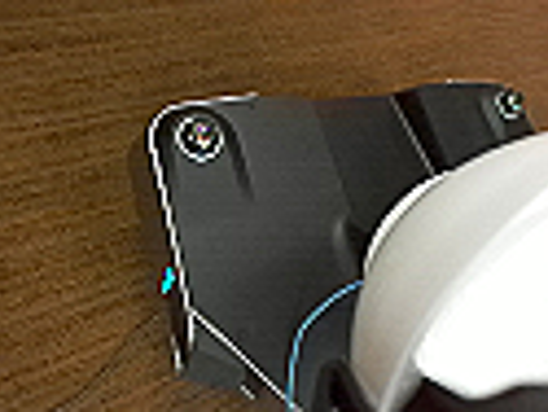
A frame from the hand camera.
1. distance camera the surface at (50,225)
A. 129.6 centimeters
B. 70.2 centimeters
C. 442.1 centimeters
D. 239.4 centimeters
B.
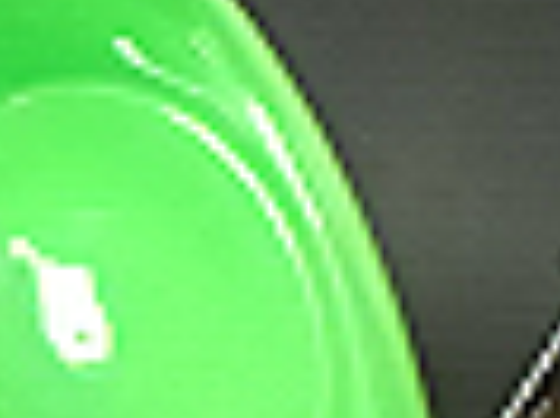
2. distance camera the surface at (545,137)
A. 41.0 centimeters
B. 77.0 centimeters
A.
